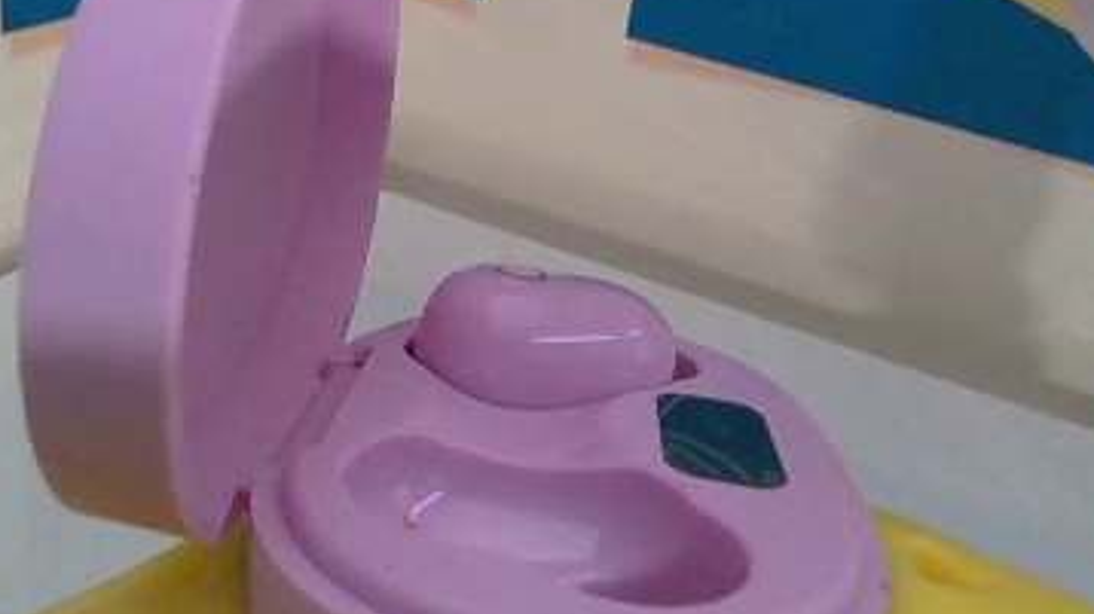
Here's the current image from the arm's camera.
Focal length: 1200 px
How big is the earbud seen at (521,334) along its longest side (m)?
around 0.020 meters
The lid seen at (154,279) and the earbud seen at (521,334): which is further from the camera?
the earbud
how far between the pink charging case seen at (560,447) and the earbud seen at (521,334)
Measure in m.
around 0.011 meters
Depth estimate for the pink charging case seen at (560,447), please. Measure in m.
around 0.081 meters
